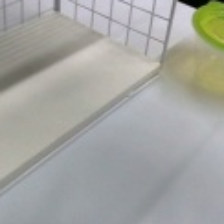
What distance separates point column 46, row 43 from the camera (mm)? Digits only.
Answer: 418
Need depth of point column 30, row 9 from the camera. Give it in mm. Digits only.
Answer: 486
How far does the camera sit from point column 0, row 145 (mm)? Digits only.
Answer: 305
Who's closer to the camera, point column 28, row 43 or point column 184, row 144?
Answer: point column 184, row 144
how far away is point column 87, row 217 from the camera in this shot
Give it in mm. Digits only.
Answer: 283
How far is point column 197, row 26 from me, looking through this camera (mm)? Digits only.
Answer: 389
